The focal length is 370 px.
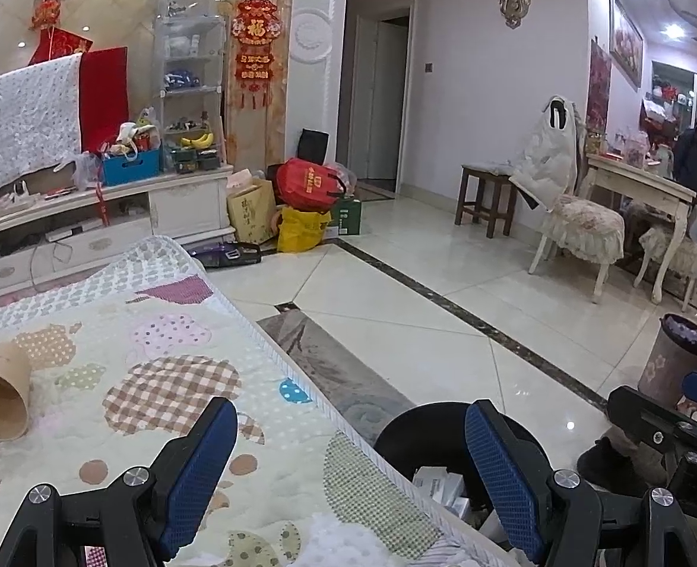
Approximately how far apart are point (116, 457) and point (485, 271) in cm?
198.7

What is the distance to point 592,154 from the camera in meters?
2.012

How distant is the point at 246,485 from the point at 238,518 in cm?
2.8

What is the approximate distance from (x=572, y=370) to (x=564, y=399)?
0.650 feet

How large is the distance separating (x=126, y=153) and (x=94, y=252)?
0.494m

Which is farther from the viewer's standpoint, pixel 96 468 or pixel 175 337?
pixel 175 337

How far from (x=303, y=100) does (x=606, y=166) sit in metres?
2.055

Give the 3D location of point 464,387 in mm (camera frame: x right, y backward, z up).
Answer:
(363, -1069, -319)

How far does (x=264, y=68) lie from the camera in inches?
73.47

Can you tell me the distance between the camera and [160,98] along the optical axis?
1.478m

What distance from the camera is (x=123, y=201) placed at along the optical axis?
1.577 meters

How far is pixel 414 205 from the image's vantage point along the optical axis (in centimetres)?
323.3

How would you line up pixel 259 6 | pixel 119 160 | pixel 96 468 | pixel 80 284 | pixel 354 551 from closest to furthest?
pixel 354 551
pixel 96 468
pixel 80 284
pixel 119 160
pixel 259 6

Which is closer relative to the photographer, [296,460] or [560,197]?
[296,460]

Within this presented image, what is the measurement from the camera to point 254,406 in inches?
11.58

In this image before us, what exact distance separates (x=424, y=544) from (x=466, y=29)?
3.388 meters

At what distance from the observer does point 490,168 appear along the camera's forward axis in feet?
7.749

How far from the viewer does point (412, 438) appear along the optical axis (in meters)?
0.417

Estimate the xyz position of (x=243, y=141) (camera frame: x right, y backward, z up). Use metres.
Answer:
(-0.622, -2.004, 0.854)

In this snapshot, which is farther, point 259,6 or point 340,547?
point 259,6

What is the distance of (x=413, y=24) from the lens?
2888 mm

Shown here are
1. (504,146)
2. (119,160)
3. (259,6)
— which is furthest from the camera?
(504,146)

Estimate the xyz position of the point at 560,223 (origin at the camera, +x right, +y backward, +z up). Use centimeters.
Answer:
(114.4, -173.6, 34.9)
